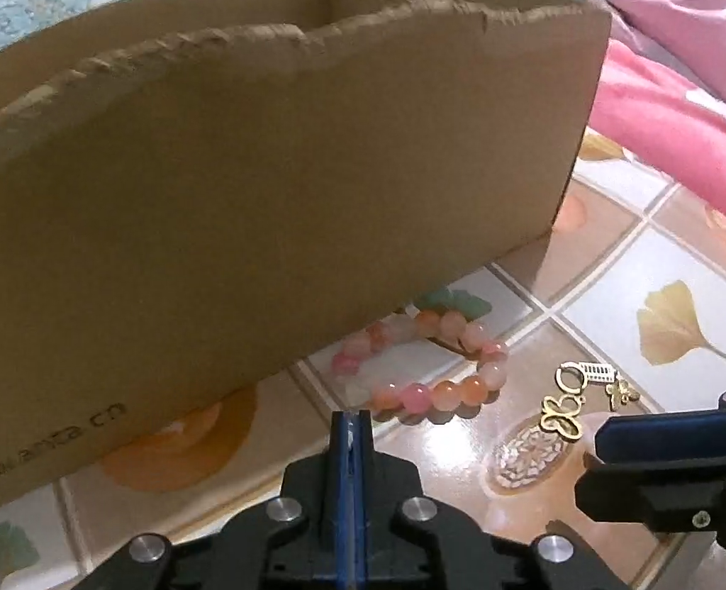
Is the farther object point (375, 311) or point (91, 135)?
point (375, 311)

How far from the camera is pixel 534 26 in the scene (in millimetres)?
106

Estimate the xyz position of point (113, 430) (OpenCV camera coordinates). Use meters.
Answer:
(-0.078, 0.042, 0.115)

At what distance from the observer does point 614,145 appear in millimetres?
251

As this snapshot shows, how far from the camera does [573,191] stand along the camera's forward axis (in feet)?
0.729

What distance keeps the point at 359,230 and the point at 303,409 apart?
60 mm

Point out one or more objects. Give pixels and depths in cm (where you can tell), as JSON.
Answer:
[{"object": "cardboard box", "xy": [206, 208], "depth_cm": 8.9}, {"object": "pink bead bracelet", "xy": [433, 364]}]

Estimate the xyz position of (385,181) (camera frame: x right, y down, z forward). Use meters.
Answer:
(0.006, -0.031, 0.116)

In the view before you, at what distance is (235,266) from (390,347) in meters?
0.068

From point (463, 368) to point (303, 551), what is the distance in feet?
0.300

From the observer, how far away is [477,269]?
183 millimetres

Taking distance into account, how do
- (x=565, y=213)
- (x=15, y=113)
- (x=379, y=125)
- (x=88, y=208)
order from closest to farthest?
(x=15, y=113) < (x=88, y=208) < (x=379, y=125) < (x=565, y=213)

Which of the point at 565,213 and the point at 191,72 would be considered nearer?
the point at 191,72

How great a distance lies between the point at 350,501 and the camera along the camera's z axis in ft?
0.268

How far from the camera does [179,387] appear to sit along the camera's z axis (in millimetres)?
122

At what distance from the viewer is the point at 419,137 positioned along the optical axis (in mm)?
112

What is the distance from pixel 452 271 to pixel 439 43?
9.6cm

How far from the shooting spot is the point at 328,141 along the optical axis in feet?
0.317
